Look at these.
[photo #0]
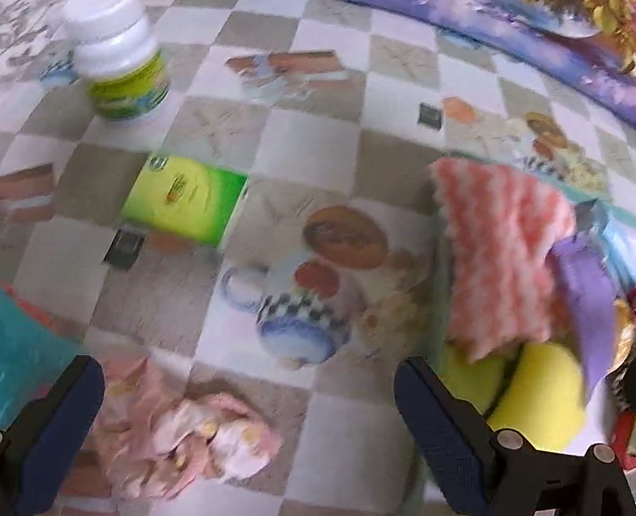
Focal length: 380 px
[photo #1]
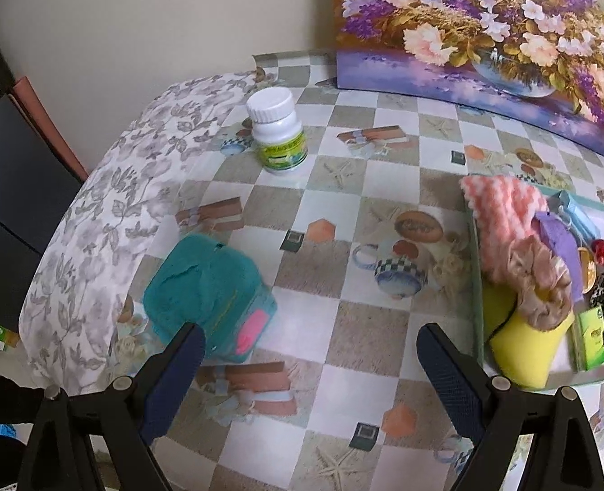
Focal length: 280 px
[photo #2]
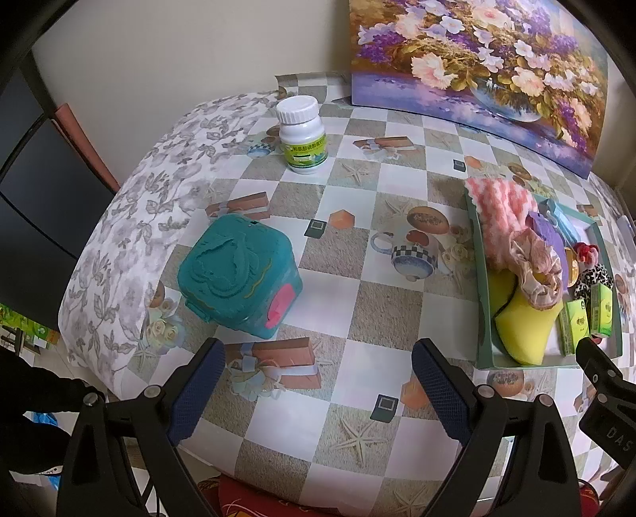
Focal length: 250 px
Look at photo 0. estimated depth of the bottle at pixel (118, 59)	18.1 cm
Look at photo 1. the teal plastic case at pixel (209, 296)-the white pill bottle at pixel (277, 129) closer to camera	the teal plastic case
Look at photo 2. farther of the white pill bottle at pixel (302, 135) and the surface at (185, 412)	the white pill bottle at pixel (302, 135)
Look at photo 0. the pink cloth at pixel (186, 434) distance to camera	15.7 cm
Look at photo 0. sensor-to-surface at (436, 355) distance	19.2 cm
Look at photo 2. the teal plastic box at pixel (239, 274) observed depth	16.3 cm
